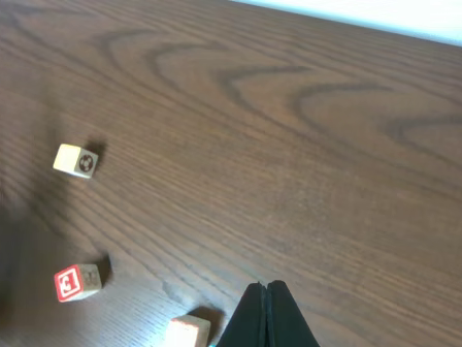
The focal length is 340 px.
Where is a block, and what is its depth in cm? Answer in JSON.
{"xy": [75, 161], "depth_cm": 38.0}
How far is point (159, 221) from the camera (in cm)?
37.1
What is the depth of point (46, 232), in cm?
40.3
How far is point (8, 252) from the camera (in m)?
0.41
